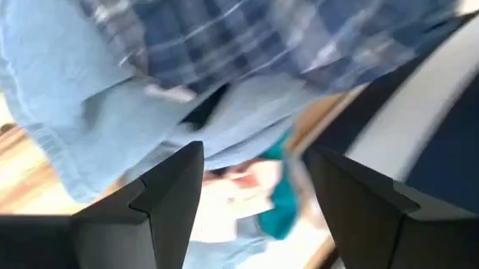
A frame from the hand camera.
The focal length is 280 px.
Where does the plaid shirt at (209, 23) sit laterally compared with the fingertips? 0.021 m to the left
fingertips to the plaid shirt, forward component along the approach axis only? approx. 0.052 m
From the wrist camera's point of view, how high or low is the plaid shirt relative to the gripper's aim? 0.051 m up
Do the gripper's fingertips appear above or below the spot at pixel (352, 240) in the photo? above
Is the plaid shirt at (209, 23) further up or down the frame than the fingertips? up
